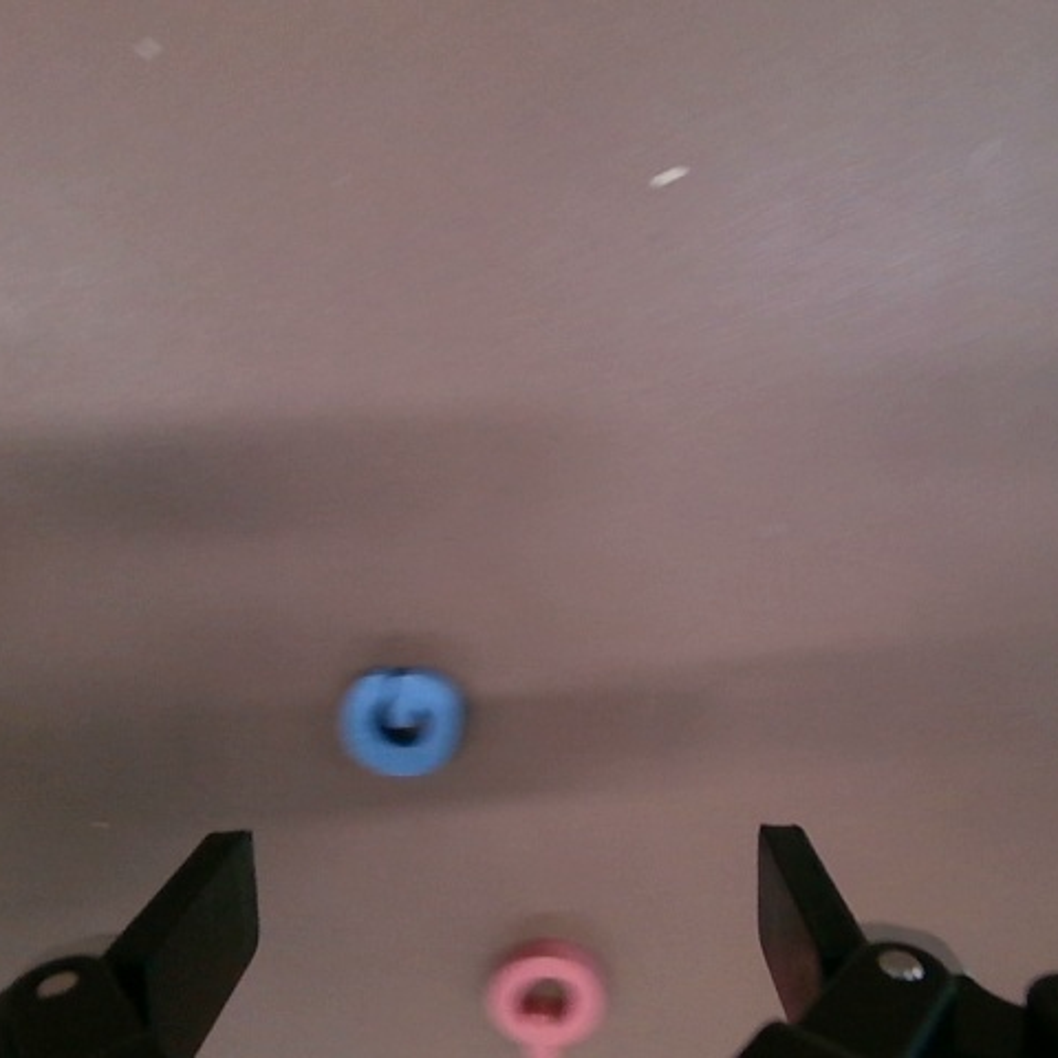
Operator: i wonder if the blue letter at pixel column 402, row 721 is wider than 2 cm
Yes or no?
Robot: Yes
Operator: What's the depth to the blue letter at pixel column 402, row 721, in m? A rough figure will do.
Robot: 0.24 m
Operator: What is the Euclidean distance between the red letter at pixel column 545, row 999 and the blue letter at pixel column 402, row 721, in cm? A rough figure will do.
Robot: 10 cm
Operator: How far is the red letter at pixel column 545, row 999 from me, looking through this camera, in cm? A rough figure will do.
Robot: 26 cm
